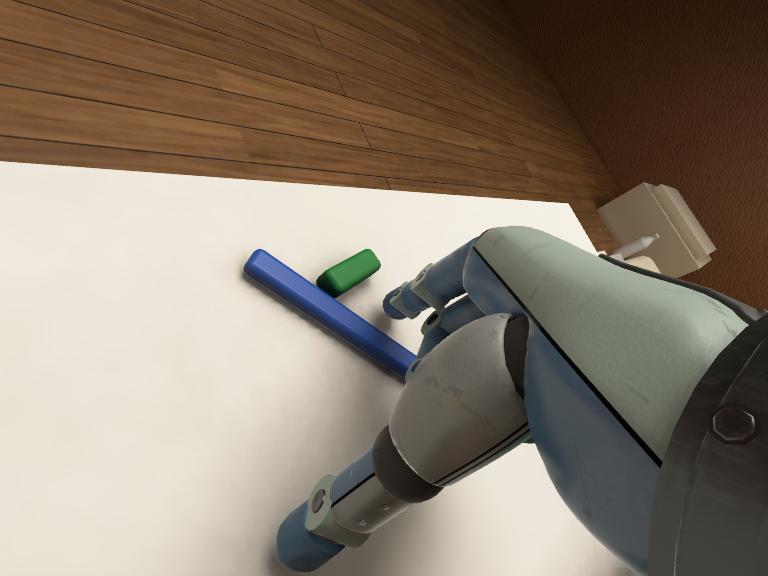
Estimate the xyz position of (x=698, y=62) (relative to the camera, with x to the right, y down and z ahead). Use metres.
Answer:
(3.106, -2.227, 3.958)

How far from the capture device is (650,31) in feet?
13.73

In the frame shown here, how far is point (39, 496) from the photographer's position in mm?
95

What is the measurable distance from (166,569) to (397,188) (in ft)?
5.37

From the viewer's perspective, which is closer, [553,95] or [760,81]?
[760,81]

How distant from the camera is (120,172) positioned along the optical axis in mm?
143

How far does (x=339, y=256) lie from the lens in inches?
7.59

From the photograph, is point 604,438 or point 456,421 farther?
point 456,421

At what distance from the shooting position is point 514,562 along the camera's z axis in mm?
176

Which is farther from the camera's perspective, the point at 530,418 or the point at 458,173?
the point at 458,173

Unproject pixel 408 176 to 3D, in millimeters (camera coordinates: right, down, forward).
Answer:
(108, -490, 1762)

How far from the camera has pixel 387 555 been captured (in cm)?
14.1

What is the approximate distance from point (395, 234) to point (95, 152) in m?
1.01

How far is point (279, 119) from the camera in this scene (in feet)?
4.55

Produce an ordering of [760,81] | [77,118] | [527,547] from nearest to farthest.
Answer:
[527,547], [77,118], [760,81]

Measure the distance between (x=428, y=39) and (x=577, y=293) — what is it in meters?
3.18

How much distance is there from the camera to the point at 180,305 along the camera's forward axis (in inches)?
5.32

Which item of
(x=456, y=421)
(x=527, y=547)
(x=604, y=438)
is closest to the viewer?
(x=604, y=438)

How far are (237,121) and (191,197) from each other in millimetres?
1264

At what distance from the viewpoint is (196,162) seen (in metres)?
1.09

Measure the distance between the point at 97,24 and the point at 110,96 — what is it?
25.6 cm

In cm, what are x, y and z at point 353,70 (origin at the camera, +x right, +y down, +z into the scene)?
(-14.3, -102.0, 187.8)

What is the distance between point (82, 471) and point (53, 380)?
25mm
